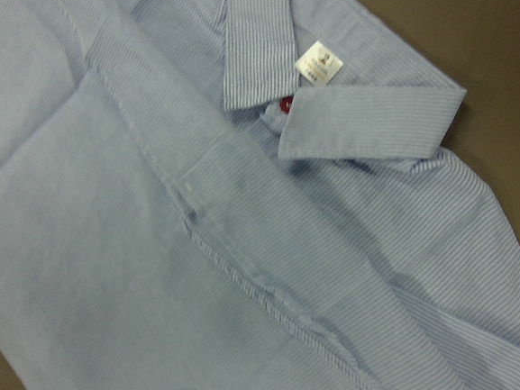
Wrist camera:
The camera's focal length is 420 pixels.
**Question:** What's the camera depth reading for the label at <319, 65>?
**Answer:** The label at <319, 65> is at a depth of 28.1 cm.

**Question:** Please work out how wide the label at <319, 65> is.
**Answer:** In reality, the label at <319, 65> is 2.6 cm wide.

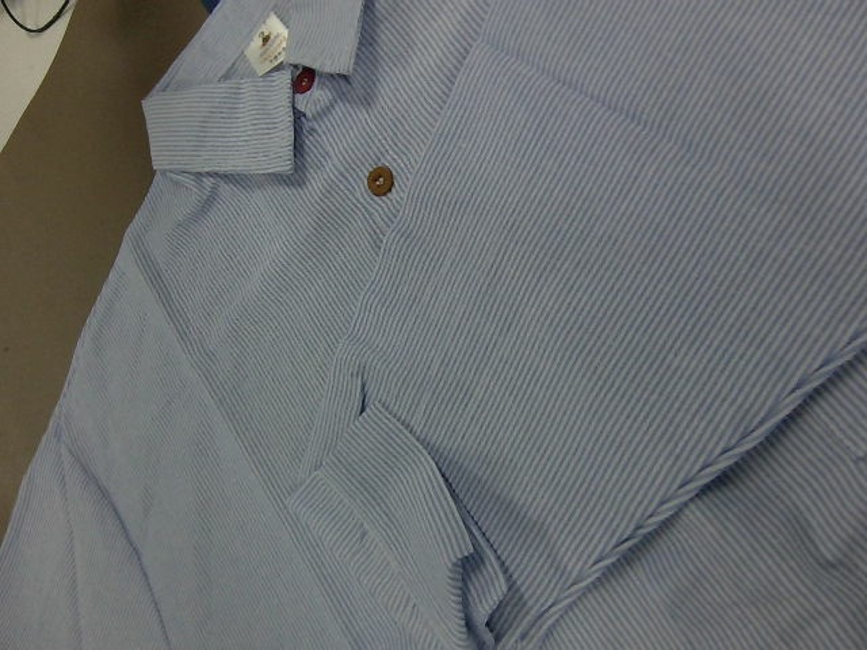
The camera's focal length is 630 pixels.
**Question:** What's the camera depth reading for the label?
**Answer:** The label is at a depth of 32.2 cm.

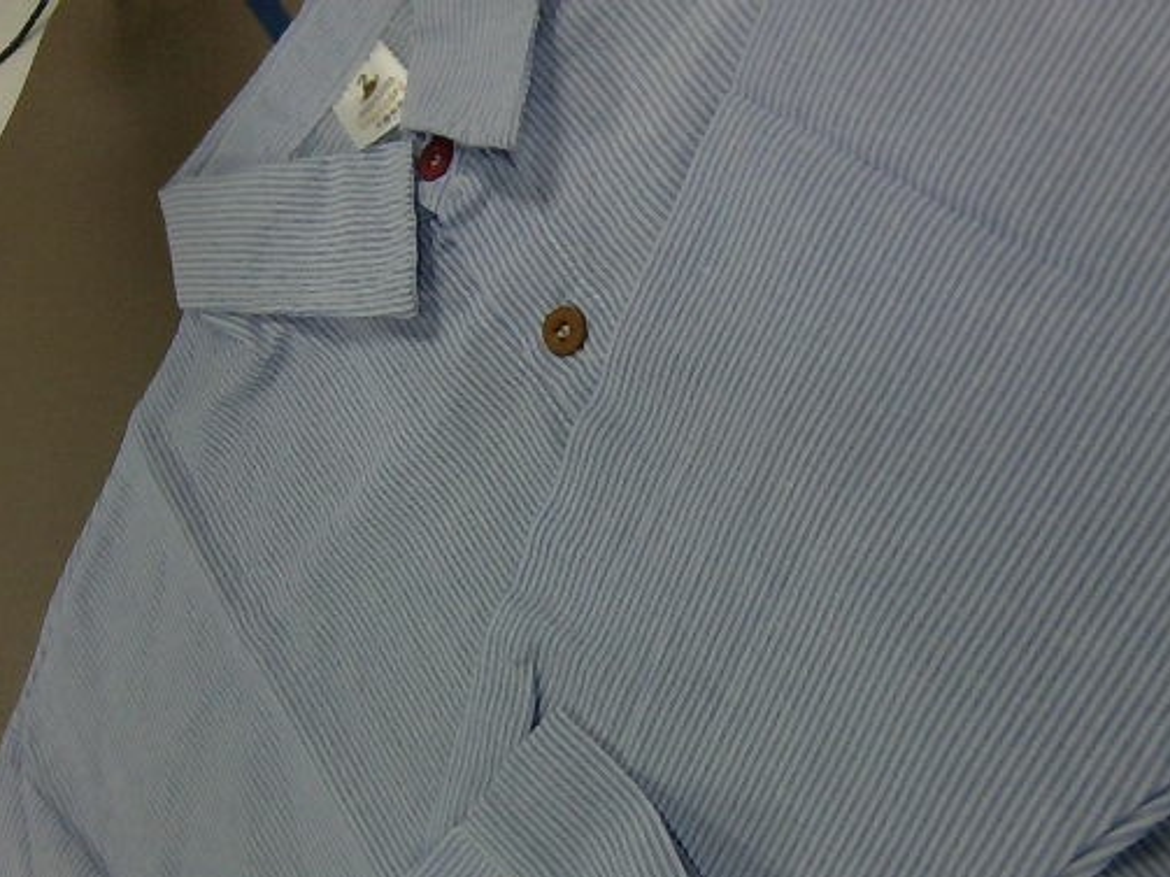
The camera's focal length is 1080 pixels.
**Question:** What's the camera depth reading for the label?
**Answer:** The label is at a depth of 32.3 cm.

